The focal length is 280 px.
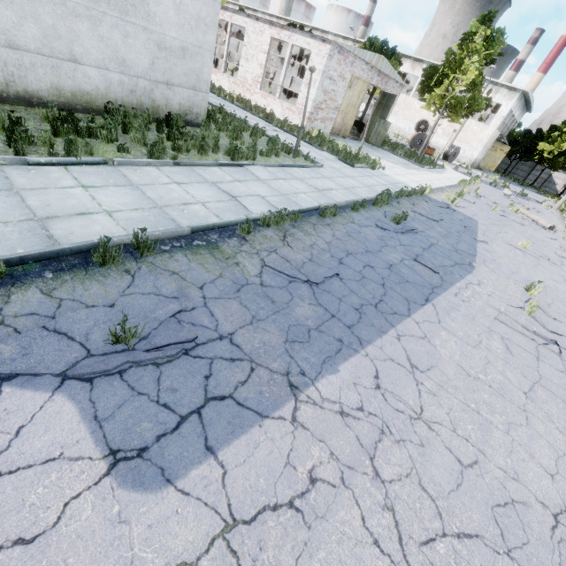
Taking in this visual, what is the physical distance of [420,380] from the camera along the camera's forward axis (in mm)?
4273

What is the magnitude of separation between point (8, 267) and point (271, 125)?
17.3m

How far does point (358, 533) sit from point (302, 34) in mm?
23427

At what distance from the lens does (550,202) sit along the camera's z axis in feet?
129

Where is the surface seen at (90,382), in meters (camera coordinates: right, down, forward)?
(-1.91, 0.99, 2.81)

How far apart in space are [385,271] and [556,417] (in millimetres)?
3824

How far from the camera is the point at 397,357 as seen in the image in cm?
451

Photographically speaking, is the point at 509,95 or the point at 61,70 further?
the point at 509,95

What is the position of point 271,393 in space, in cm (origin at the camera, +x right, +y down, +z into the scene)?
(-13, 130, 334)

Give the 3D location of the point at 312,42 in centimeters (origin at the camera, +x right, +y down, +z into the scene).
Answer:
(183, -1489, 1748)

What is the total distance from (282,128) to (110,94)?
10519 mm

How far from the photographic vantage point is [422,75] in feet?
84.3

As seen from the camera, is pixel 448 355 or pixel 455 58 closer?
pixel 448 355

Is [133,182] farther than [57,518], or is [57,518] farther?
[133,182]

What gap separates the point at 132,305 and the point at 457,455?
176 inches

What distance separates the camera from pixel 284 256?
580 cm

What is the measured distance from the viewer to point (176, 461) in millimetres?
2529

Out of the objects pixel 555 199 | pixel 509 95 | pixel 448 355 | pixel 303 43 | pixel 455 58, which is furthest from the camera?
pixel 555 199

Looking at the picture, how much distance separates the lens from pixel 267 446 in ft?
9.41

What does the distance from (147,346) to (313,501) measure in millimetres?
2368

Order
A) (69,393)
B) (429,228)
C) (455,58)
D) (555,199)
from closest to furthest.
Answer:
1. (69,393)
2. (429,228)
3. (455,58)
4. (555,199)

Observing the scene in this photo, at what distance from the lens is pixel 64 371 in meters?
2.81

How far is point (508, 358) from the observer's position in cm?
550
